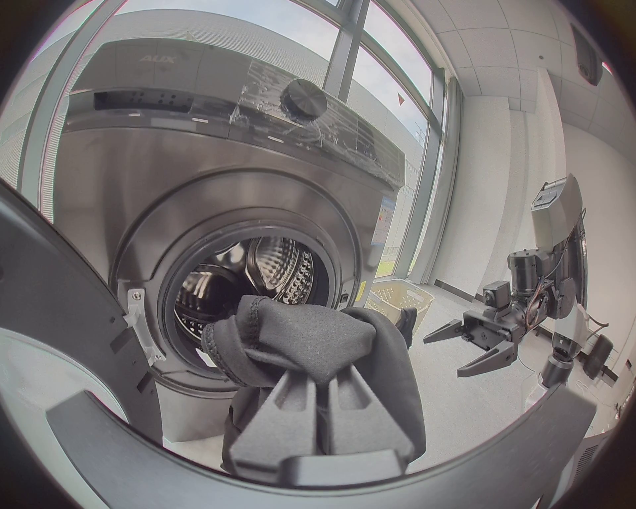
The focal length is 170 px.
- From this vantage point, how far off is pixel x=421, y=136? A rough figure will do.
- 1445 millimeters
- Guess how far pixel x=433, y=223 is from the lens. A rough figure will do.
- 1737 millimeters
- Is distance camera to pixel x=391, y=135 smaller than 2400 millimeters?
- yes
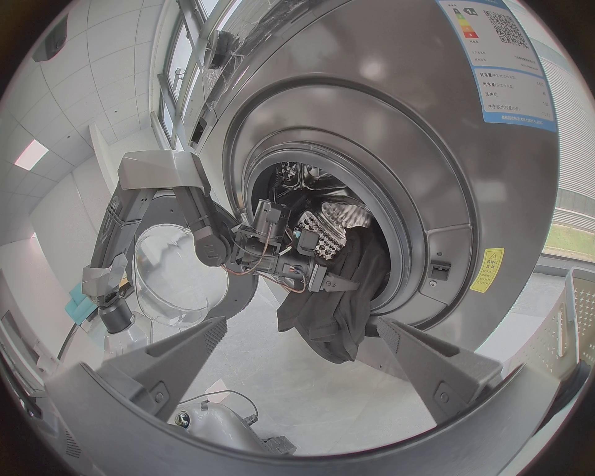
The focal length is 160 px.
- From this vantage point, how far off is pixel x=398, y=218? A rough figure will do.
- 141 millimeters
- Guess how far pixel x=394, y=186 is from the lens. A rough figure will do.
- 129 millimeters
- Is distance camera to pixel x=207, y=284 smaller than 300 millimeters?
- no
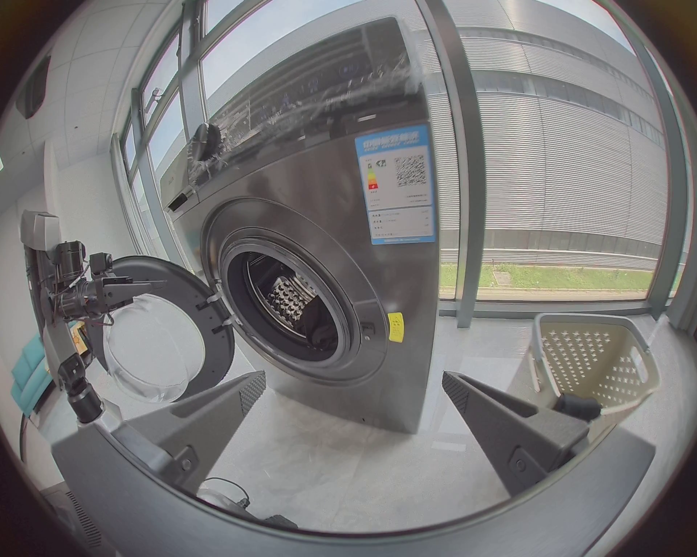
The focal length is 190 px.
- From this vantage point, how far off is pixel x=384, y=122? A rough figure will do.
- 137 millimeters
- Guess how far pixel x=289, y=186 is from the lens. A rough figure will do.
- 206 millimeters
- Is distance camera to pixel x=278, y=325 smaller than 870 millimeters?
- yes
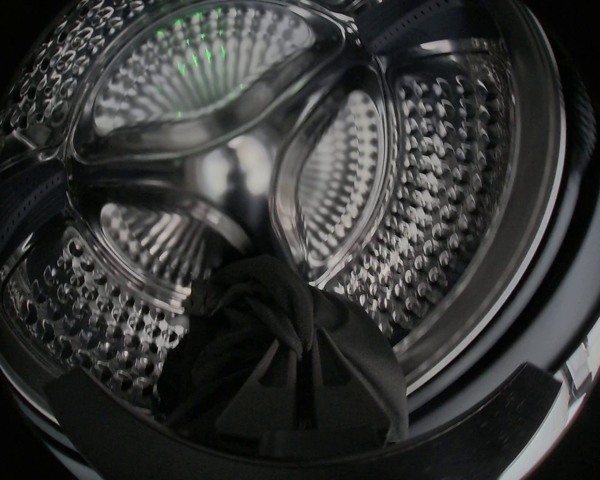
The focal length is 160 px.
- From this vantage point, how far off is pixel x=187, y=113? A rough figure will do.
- 112 millimeters
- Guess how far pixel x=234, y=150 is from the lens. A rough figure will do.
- 145 millimeters
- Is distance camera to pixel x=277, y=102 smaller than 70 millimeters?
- no
